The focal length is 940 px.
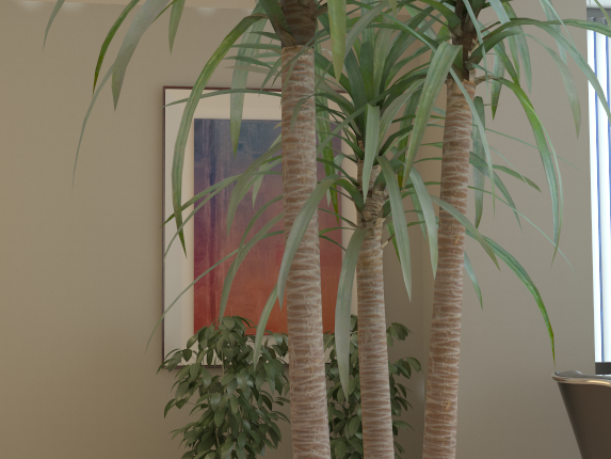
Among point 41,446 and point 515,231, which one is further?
point 41,446

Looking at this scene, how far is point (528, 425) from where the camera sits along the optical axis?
5.00 m

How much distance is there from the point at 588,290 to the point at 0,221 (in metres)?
3.51

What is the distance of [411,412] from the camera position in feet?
19.3

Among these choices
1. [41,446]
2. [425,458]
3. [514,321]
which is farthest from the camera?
[41,446]

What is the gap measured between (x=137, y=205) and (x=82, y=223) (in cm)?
34

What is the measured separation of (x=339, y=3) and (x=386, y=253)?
16.5 feet

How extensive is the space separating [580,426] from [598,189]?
3.14 meters

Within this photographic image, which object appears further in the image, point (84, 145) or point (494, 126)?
point (84, 145)

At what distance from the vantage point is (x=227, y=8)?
20.0ft

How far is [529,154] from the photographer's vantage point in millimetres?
5148

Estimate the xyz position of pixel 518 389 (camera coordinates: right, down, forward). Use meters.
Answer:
(1.16, 0.87, 5.01)

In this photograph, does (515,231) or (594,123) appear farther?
(594,123)

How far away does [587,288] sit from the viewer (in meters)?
5.09

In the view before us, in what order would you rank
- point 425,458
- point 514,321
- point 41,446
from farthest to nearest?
point 41,446 → point 514,321 → point 425,458

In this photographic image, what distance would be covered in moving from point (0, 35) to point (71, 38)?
0.42 meters

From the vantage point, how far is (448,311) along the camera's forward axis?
125 cm

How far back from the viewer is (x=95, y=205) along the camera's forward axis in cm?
592

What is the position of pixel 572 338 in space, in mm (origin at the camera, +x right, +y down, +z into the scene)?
(1468, 602, 5058)

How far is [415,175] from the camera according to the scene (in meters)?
1.26

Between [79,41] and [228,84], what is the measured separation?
943 millimetres

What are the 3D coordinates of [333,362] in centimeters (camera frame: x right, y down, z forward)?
(16, 75, 532)

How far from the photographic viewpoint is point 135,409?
19.1 ft
